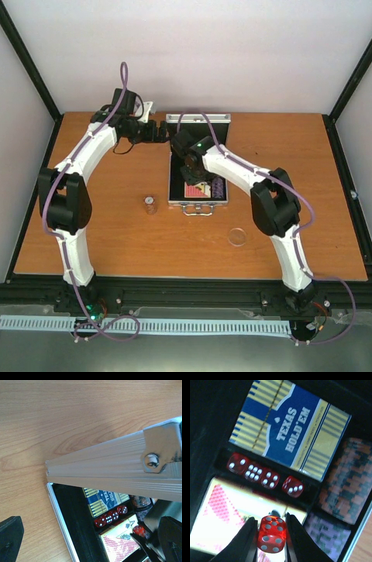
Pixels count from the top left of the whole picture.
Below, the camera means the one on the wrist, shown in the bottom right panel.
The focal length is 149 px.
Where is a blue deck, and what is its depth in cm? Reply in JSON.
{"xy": [294, 429], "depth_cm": 12.6}
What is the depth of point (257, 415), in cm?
12.0
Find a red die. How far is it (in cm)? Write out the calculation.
Location: (272, 536)
Opposite edges: (269, 552), (275, 516)
Size in pixels = sqrt((275 - 269)^2 + (552 - 516)^2) = 36 px
True size ≈ 2.0 cm
Depth = focal length * true size / size in pixels = 149 * 2.0 / 36 = 8.3 cm
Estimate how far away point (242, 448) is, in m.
0.125
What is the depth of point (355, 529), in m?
0.137
